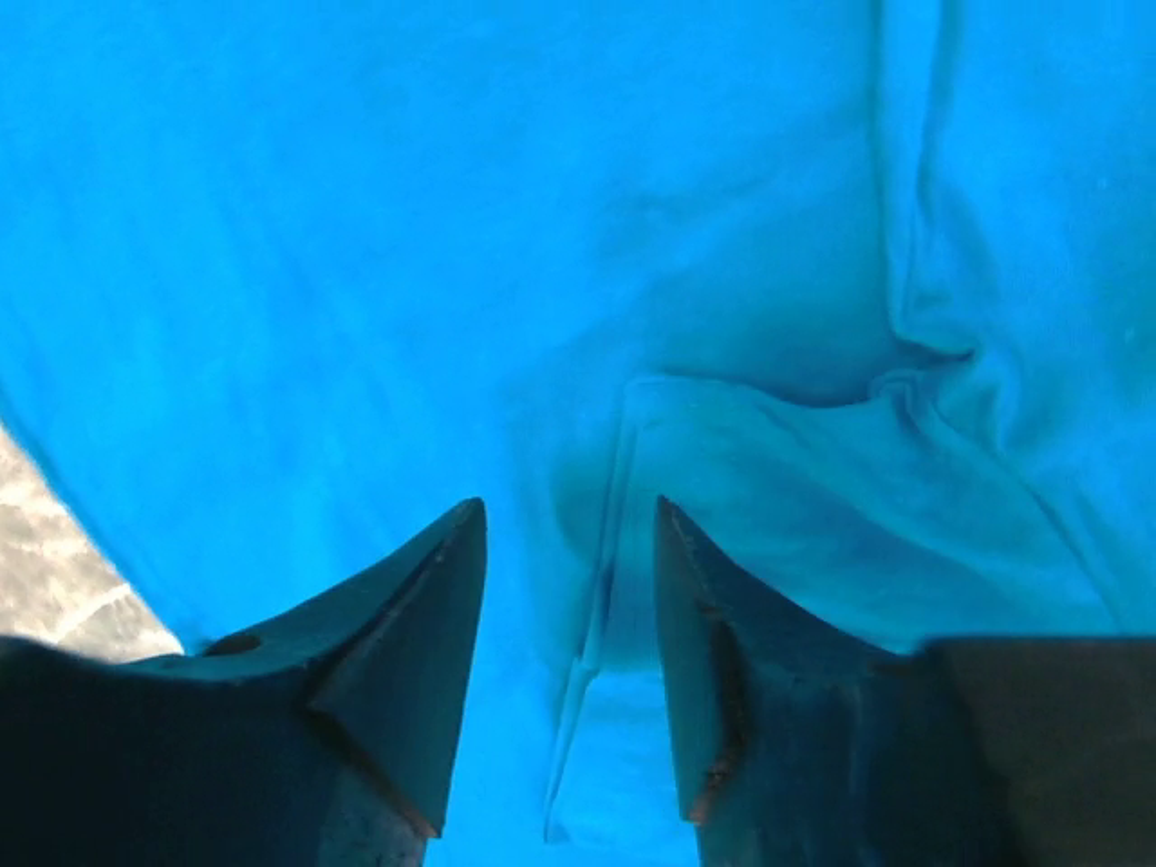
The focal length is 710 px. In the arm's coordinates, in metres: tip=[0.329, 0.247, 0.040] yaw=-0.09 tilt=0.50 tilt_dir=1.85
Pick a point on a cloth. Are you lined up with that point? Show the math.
Cloth: at (354, 266)
Where the gripper would land: (589, 470)
Gap right in the picture ≈ -0.053 m
Gap up in the picture ≈ 0.046 m
Picture right, in the arm's axes = (cos(yaw), sin(yaw)) = (cos(-0.09), sin(-0.09)) = (0.996, -0.090)
Picture up, in the arm's axes = (-sin(yaw), cos(yaw)) = (0.090, 0.996)
Move = gap right × picture right + gap up × picture up = -0.053 × (0.996, -0.090) + 0.046 × (0.090, 0.996) = (-0.049, 0.051) m
Goal = tip + move = (0.329, 0.247) + (-0.049, 0.051) = (0.280, 0.298) m
Distance to move = √((-0.049)² + 0.051²) = 0.071 m
Lined up (within 0.02 m)? 0.071 ≥ 0.02, so no
